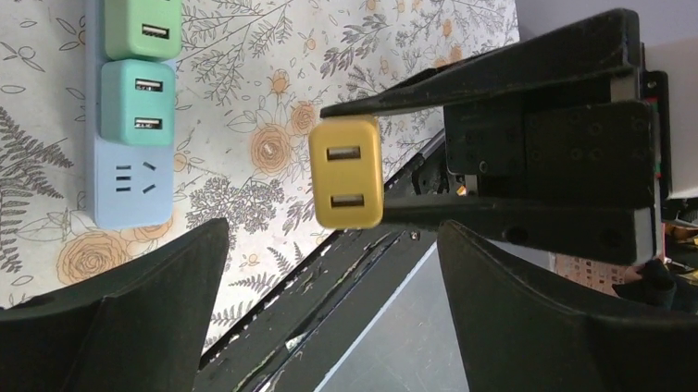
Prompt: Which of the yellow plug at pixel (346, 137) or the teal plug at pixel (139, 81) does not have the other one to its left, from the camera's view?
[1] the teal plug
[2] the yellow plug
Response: 1

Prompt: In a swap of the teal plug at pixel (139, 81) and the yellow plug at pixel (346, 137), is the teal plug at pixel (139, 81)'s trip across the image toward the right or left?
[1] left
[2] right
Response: 2

